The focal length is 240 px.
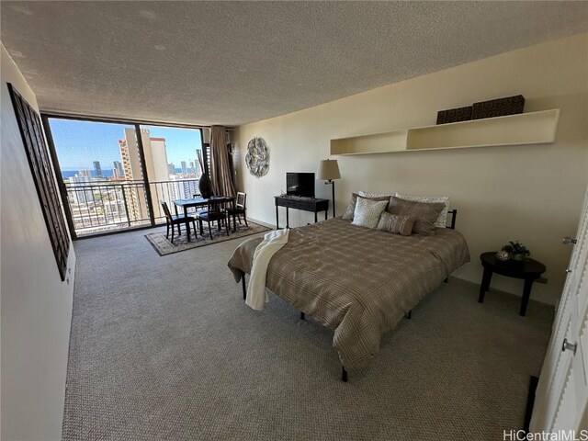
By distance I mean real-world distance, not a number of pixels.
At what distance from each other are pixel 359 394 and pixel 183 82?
11.6 ft

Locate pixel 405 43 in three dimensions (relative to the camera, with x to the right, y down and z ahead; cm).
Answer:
(97, -154, 209)

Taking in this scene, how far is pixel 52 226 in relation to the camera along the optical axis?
7.87 ft

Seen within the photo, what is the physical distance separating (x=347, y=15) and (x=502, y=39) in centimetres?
148

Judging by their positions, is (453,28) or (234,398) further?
(453,28)

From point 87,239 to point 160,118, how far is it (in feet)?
9.36

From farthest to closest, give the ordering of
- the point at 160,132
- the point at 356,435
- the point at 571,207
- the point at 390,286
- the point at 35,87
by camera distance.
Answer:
the point at 160,132, the point at 35,87, the point at 571,207, the point at 390,286, the point at 356,435

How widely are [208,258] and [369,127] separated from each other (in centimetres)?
315

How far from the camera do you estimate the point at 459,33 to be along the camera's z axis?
1.95m

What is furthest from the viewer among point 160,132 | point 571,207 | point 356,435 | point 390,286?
point 160,132

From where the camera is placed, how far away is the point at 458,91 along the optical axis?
2660mm

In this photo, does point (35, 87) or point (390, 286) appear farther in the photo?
point (35, 87)

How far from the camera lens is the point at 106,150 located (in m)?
4.95

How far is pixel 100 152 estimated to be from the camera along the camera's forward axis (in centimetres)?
488

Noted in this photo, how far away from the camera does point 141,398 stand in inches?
60.1

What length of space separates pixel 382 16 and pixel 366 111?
1.89 metres

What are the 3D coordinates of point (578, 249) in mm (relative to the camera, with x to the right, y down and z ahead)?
(1717, 175, 1454)

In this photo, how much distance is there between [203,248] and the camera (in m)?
4.23

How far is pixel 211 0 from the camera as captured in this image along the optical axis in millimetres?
1489

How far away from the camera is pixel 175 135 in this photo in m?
6.07

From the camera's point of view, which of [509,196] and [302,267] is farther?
[509,196]

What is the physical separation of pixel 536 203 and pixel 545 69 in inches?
47.7

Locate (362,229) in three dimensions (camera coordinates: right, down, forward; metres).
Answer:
(0.84, 0.11, 2.94)
